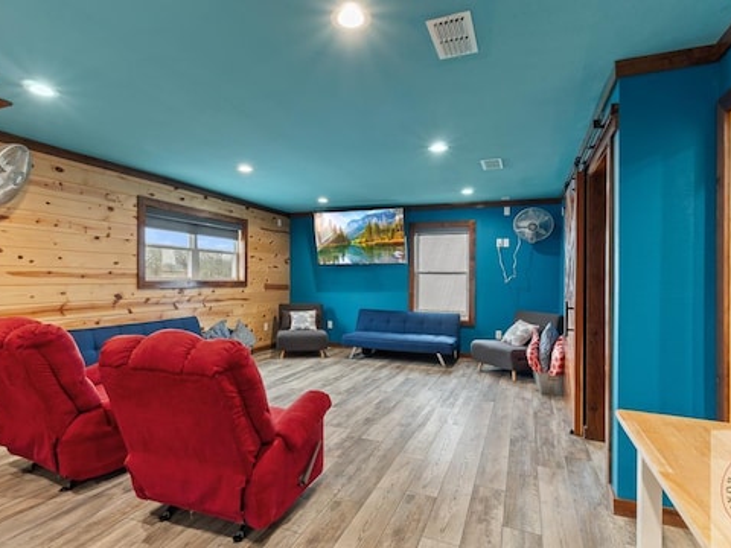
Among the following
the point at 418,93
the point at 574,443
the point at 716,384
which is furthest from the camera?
the point at 574,443

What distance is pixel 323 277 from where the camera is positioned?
24.1 ft

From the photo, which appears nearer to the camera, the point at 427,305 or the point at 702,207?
the point at 702,207

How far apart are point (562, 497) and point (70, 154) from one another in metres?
4.89

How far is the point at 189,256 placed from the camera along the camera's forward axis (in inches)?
213

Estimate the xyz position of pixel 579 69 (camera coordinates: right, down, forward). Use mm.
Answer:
(1189, -1141, 2324)

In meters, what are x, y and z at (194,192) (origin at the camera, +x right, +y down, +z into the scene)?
(-2.26, -1.07, 5.36)

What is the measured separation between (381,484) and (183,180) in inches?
167

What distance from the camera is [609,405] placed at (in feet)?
8.10

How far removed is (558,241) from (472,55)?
178 inches

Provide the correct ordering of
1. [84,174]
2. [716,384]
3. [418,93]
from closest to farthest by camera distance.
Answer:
[716,384] < [418,93] < [84,174]

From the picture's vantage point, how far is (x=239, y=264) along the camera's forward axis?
6.28 metres

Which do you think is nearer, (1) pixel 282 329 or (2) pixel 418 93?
(2) pixel 418 93

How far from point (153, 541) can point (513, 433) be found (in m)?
2.64

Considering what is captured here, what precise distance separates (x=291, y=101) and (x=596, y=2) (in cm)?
176

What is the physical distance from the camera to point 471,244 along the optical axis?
21.4 feet

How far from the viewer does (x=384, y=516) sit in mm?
2166

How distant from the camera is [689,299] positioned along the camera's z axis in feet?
7.06

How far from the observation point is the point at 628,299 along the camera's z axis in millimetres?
2224

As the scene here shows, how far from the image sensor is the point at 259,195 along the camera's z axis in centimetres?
591

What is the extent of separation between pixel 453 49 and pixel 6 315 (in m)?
4.00

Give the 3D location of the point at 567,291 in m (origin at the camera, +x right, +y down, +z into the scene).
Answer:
(2.02, 0.18, 4.19)

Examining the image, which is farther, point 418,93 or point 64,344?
point 418,93
